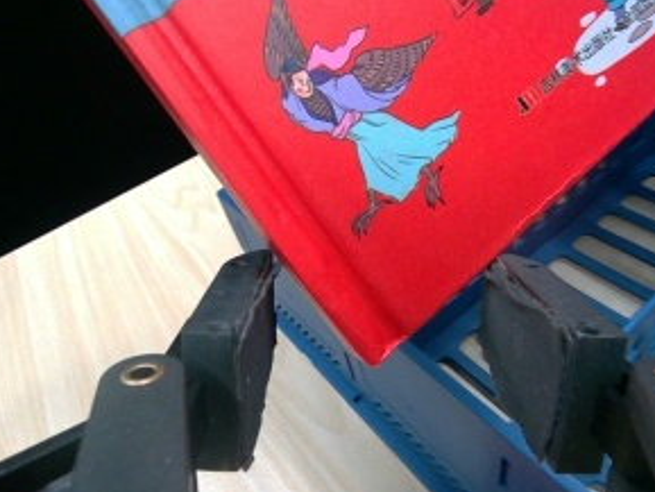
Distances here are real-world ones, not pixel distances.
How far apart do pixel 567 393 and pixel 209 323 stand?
0.174 feet

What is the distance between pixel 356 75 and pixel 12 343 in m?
0.335

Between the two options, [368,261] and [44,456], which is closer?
[44,456]

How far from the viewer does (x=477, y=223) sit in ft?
0.318

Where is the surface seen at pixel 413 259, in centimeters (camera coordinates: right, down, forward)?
(1.7, 0.3, 9.5)

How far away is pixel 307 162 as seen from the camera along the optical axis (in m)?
0.092

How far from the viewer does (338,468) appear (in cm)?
22.5

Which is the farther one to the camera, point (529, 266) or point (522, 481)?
point (522, 481)

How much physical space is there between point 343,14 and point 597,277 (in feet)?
0.767

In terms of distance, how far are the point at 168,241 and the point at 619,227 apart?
0.994 feet

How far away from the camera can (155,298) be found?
33.0cm

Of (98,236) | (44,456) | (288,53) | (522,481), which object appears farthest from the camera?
(98,236)

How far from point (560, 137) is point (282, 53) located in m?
0.059

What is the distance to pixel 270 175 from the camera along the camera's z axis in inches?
3.56

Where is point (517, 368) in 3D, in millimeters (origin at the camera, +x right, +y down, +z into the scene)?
(32, 21, 83)

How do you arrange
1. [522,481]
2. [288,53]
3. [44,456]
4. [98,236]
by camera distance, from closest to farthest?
[44,456]
[288,53]
[522,481]
[98,236]

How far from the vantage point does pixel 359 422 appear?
238 mm

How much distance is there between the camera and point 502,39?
9.8 centimetres

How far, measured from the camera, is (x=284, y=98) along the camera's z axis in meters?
0.091

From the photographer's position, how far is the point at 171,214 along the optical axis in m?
0.394

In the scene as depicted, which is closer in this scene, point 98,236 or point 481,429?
point 481,429

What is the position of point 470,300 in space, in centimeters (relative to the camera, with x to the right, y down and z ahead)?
(7.8, 3.0, 26.6)

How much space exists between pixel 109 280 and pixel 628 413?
34.9cm
